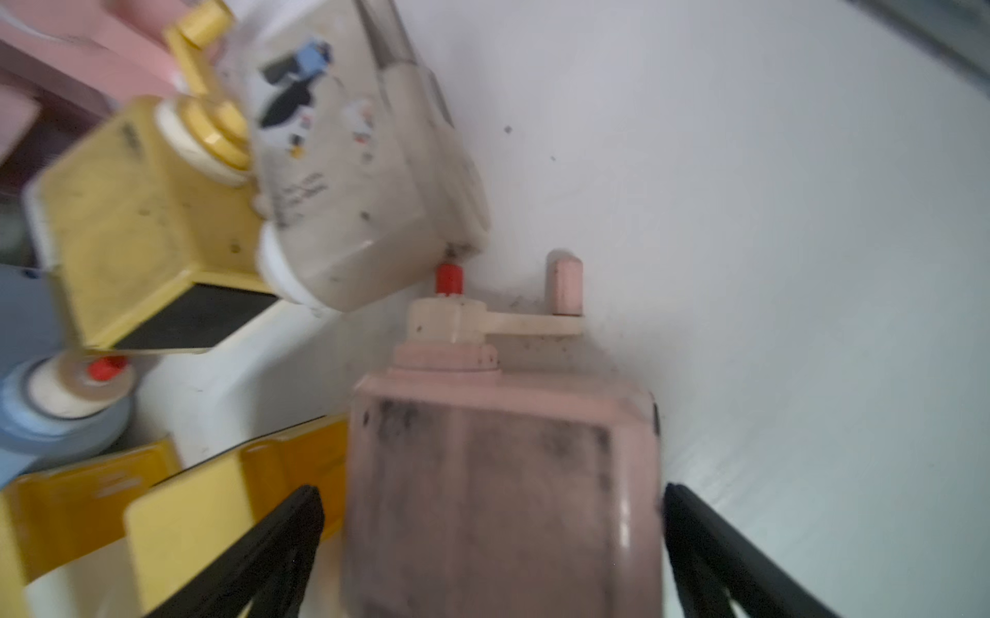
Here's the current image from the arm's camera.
To grab the yellow sharpener at (139, 225), should the operator jog the gripper to the right or left, as seen in the camera image?
[A] left [B] right
[A]

If the gripper moved right, as seen from its wrist camera, would that carry it toward the yellow sharpener at (139, 225)?
[A] no [B] yes
[A]

